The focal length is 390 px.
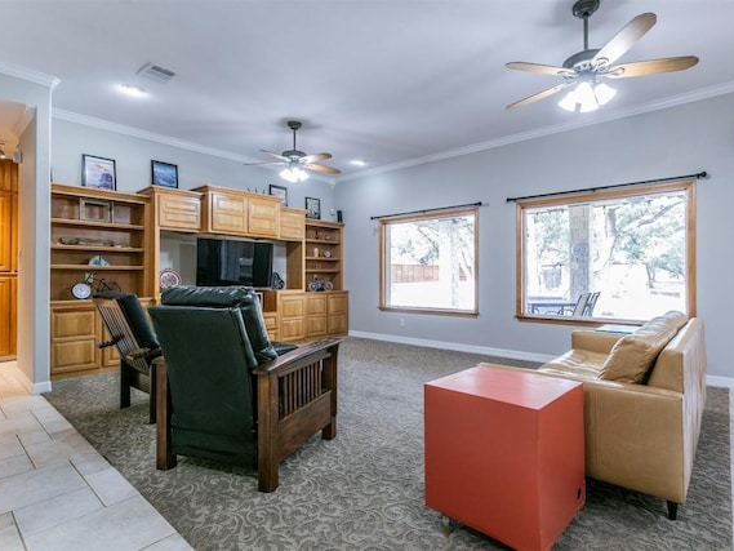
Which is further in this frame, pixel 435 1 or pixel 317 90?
pixel 317 90

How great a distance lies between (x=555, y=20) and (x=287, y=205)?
194 inches

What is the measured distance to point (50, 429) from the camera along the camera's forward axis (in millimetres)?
2918

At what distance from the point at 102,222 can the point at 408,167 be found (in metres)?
4.33

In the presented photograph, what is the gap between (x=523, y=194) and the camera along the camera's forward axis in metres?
5.18

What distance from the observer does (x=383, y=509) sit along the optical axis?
1.88m

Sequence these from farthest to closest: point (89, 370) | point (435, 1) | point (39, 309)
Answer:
point (89, 370) → point (39, 309) → point (435, 1)

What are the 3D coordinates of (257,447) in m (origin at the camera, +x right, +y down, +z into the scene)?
(-0.57, 0.89, 2.06)

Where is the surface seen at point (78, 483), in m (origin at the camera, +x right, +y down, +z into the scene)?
(-1.55, 1.12, 2.16)

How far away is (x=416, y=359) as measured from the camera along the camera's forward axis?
5.15m

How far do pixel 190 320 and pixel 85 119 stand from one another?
4232mm

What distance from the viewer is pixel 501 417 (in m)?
1.46

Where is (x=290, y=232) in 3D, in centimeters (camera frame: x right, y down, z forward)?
(-123, -69, 642)

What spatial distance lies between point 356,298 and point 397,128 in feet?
10.6

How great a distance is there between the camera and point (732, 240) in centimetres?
379

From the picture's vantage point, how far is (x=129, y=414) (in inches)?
124

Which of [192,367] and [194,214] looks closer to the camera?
[192,367]

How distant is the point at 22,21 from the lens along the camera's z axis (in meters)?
2.95

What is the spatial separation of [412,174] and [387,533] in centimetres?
550

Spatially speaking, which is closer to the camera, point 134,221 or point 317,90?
point 317,90

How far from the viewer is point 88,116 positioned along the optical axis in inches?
187

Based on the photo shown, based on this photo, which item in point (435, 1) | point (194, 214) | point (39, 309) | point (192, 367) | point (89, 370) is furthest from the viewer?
point (194, 214)

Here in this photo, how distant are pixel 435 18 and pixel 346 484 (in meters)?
3.14
